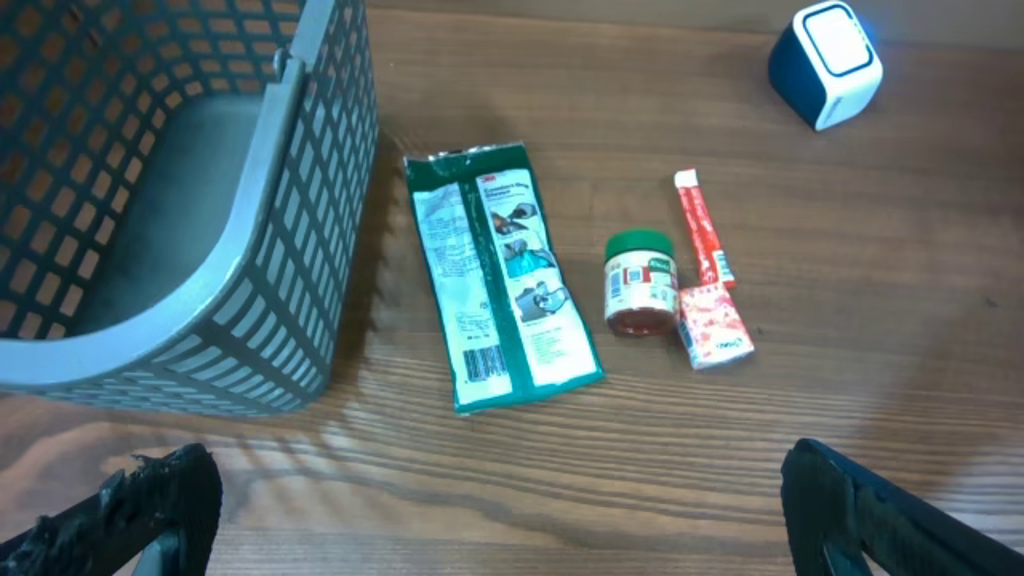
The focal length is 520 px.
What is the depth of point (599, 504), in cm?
43.8
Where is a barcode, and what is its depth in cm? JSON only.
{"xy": [485, 360], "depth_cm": 47.4}
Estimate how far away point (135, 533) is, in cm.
6.8
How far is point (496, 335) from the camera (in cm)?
48.6
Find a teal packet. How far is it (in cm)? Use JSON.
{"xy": [517, 335], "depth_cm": 48.6}
